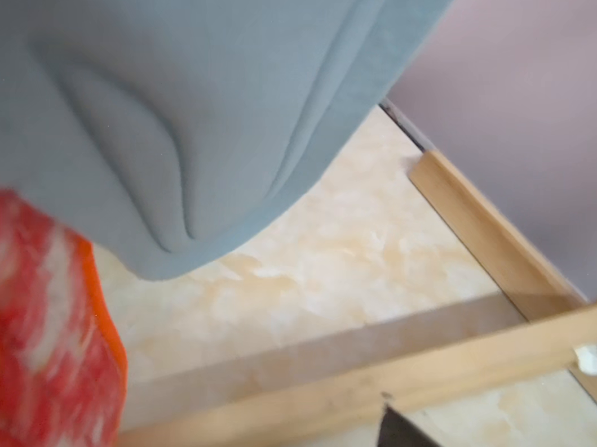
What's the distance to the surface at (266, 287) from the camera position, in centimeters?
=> 22.8
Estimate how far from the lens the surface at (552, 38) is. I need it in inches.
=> 13.9
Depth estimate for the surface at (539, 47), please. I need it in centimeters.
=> 36.3
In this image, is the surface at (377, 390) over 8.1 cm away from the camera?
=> Yes.
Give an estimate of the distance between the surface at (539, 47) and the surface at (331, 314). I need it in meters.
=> 0.278
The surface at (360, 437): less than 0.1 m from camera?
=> No.
